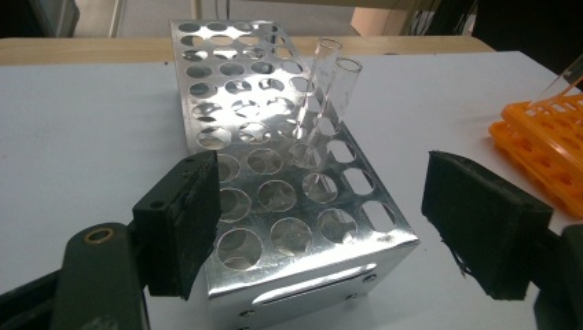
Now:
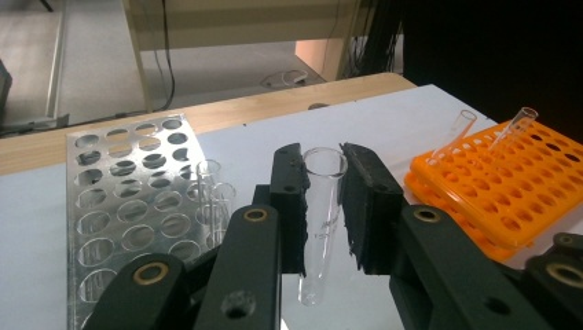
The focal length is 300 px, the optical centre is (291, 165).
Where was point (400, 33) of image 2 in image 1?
[473, 13]
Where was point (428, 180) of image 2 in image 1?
[524, 128]
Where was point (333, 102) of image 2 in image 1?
[409, 53]
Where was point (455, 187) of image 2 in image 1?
[557, 139]
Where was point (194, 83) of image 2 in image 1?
hidden
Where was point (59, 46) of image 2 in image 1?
out of view
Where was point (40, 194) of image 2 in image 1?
[132, 84]
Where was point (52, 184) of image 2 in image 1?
[142, 78]
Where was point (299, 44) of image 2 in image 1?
[356, 14]
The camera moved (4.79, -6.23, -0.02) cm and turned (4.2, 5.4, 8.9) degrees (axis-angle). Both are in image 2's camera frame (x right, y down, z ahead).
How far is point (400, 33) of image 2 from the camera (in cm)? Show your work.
In image 1: (473, 13)
Lens distortion: small
Without the rotation = (473, 13) rotated by (-4.2, -5.4, -8.9) degrees = (409, 24)
Shift in x = 409 - 400 = 9 px, too small to triangulate
Depth by eye ≈ 144.4 cm
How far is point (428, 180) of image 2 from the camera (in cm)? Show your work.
In image 1: (524, 128)
Lens distortion: small
Without the rotation = (524, 128) rotated by (-4.2, -5.4, -8.9) degrees = (474, 121)
Shift in y = 121 - 180 = -59 px
Pixels from centre = 121 - 165 = -44 px
Depth = (focal length * move down - pixels from centre * move ahead) / shift = (300 * (-6.23) - (-44) * (-0.02)) / (-59) = (-1869 - 0.88) / (-59) = -1869.88 / (-59) = 31.7 cm
